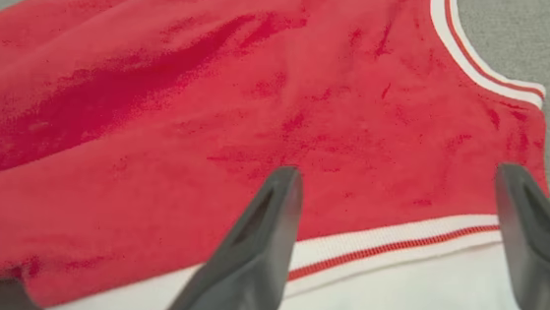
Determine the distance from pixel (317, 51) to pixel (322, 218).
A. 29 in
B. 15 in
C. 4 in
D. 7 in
C
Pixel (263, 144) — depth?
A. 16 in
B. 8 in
B
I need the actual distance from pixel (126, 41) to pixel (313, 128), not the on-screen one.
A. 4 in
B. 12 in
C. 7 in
A
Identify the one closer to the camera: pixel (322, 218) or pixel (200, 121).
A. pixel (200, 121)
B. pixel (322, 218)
B
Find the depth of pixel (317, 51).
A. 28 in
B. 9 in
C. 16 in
B
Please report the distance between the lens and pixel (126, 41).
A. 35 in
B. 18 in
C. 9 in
C
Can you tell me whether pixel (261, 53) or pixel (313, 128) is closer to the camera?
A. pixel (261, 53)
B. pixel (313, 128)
B
